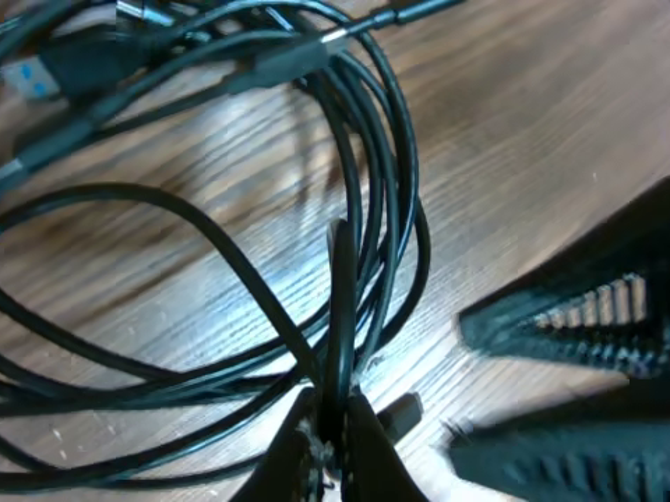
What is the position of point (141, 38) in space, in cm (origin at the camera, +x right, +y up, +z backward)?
(-6.2, 6.8, -14.5)

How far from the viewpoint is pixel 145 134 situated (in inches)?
6.24

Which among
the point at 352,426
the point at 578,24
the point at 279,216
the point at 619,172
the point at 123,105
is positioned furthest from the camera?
the point at 619,172

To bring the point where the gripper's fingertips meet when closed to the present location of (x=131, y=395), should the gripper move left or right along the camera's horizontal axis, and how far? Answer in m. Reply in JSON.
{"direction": "left", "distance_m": 0.076}

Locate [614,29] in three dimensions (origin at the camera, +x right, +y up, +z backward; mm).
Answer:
(136, 108, -217)

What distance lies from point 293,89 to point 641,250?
0.127 metres

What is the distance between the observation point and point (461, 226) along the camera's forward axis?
0.733 ft

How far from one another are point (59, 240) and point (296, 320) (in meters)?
0.099

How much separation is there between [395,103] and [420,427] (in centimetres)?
18.6

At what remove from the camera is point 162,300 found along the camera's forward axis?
0.181 metres

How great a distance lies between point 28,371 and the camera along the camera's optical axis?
0.531 feet

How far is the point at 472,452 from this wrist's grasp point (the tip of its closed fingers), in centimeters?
4.0

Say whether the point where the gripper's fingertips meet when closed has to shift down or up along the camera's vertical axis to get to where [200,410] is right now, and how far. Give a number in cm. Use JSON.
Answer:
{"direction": "down", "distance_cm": 3.8}

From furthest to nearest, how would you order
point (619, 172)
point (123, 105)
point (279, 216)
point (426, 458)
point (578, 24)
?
point (426, 458)
point (619, 172)
point (578, 24)
point (279, 216)
point (123, 105)

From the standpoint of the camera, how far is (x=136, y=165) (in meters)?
0.161

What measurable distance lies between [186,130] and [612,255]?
0.470 feet

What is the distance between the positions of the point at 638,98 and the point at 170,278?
0.251m

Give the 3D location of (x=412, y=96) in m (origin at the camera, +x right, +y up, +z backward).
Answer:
(0.033, 0.065, -0.190)

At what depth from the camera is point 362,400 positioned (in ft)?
0.280

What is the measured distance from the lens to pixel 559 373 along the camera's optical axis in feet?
0.970

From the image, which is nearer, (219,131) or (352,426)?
(352,426)

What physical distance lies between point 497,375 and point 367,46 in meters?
0.205

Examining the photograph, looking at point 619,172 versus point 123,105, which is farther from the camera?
point 619,172

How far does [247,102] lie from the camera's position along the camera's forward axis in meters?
0.167

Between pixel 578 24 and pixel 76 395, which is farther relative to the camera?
pixel 578 24

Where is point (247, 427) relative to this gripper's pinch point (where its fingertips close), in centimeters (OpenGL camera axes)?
(-4.2, -5.1, -12.3)

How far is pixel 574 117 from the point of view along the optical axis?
226 mm
